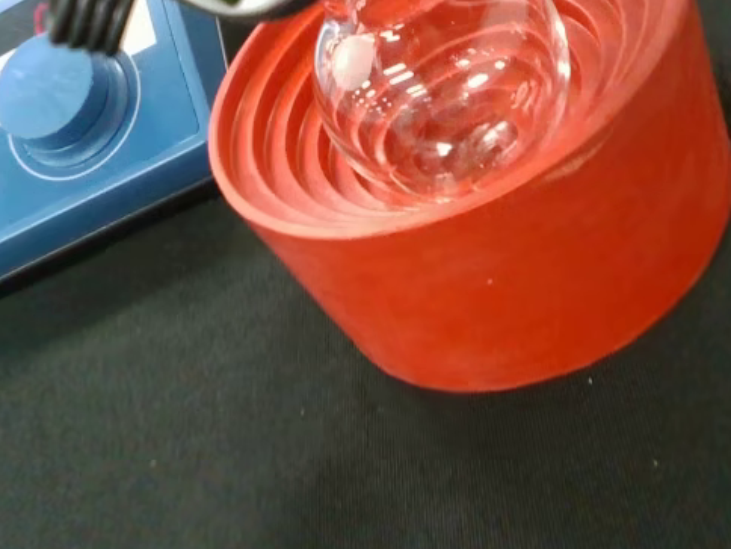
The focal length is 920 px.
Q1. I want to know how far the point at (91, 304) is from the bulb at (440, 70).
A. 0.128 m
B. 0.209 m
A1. A. 0.128 m

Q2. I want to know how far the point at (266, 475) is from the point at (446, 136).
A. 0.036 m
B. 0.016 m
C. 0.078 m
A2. C. 0.078 m

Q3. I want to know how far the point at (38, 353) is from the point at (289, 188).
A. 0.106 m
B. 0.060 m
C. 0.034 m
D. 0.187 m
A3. A. 0.106 m

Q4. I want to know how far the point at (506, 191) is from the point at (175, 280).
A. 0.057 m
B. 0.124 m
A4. B. 0.124 m

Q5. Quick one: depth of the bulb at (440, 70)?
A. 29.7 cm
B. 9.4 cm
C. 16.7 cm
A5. C. 16.7 cm

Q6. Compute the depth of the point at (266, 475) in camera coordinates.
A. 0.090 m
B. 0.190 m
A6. B. 0.190 m

